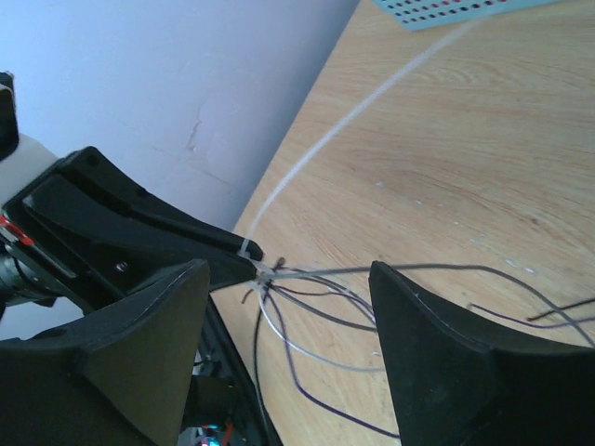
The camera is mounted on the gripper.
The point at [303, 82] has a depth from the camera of 713mm.
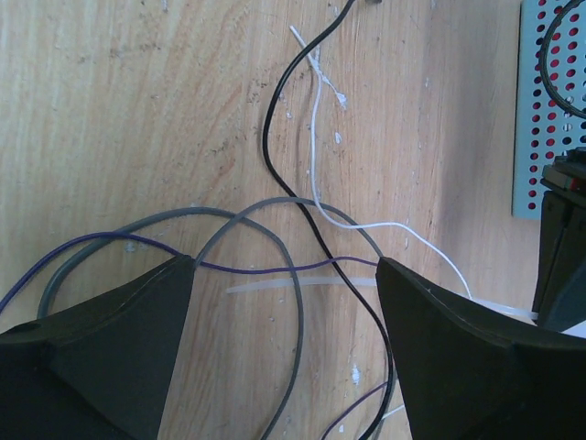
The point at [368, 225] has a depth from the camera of 248mm.
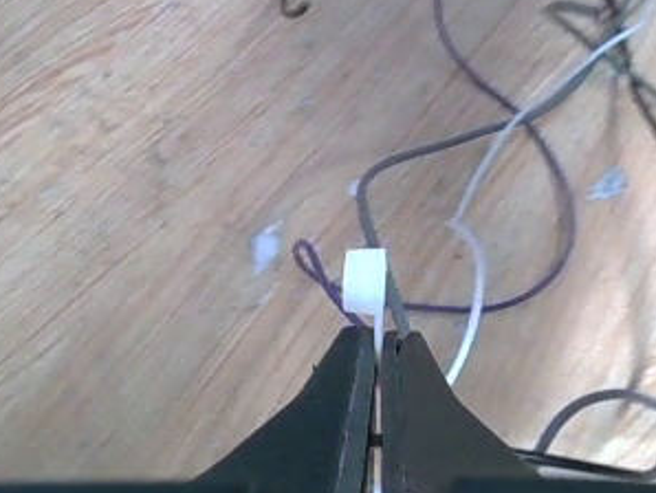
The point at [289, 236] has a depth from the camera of 261mm.
